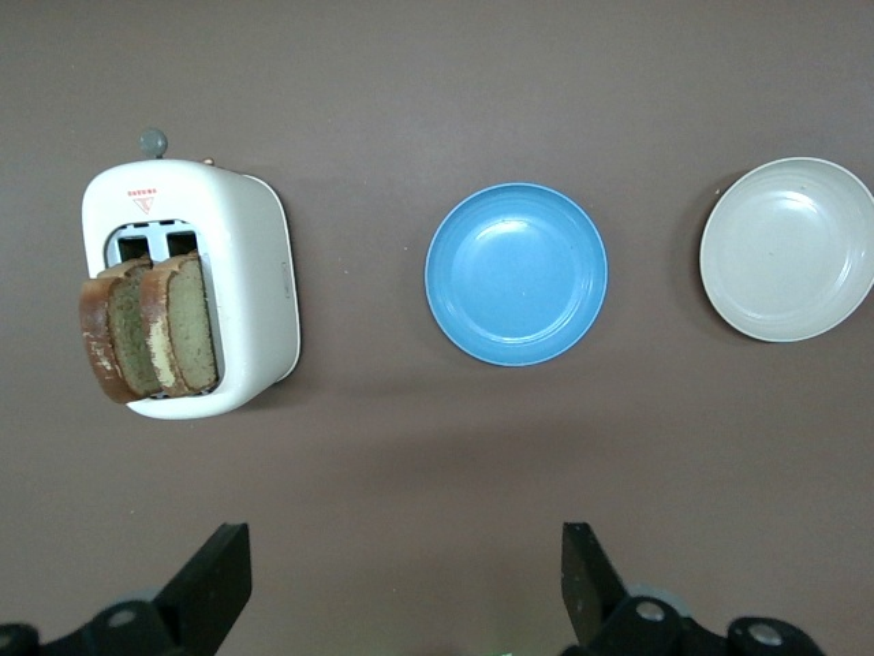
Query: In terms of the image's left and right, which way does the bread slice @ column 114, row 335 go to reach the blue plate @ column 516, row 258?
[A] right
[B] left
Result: A
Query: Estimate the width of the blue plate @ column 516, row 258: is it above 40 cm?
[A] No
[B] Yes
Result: A
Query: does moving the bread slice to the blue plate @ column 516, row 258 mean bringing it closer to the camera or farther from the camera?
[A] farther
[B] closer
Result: A
